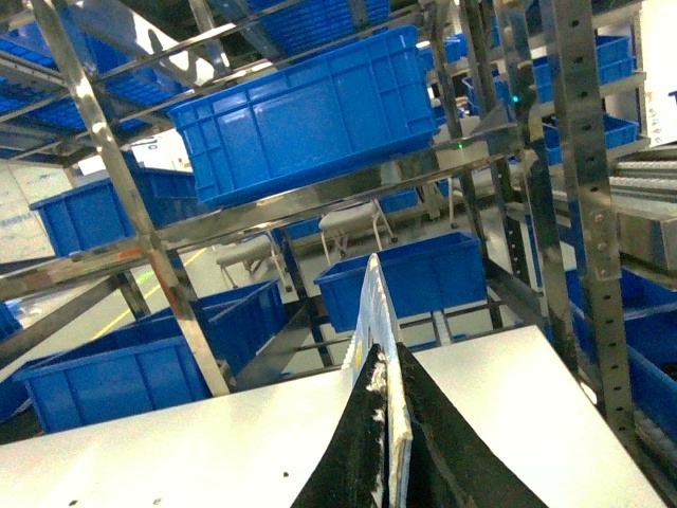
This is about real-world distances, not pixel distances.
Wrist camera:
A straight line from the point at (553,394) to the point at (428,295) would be 61 centimetres long.
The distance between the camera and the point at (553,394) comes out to 58 centimetres.
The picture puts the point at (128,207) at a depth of 72 centimetres.
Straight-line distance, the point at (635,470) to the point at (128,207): 79 centimetres.
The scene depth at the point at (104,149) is 69 centimetres.
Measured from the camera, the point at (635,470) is 44 centimetres away.
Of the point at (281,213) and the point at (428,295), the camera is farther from the point at (428,295).
